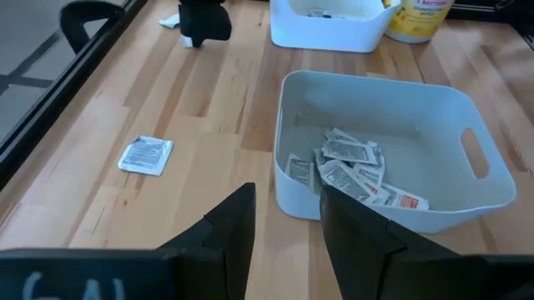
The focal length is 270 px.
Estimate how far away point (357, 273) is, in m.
0.075
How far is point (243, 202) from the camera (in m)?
0.086
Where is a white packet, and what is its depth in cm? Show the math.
Position in the image: (338, 175)
Endpoints: (324, 165), (373, 201)
Span in the image = sqrt((373 - 324)**2 + (201 - 165)**2) = 61 px
True span ~ 6.2 cm
Depth = focal length * true span / span in the image = 270 * 6.2 / 61 = 27.4 cm
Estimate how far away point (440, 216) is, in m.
0.228
